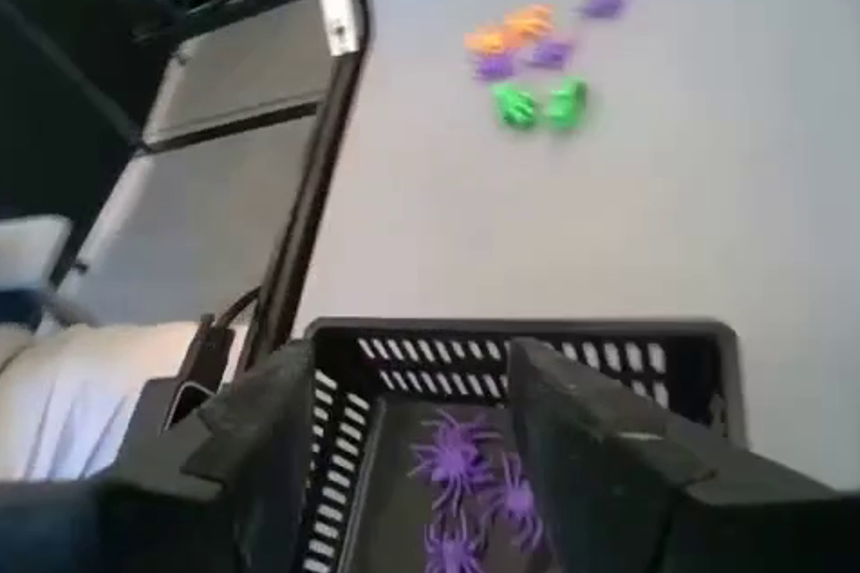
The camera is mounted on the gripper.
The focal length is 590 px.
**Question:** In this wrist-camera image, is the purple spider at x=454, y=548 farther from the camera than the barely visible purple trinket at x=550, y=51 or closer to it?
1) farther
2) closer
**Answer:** 2

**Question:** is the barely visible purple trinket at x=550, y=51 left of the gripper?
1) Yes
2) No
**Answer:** 2

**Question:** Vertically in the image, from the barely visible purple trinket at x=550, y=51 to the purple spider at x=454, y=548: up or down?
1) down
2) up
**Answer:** 1

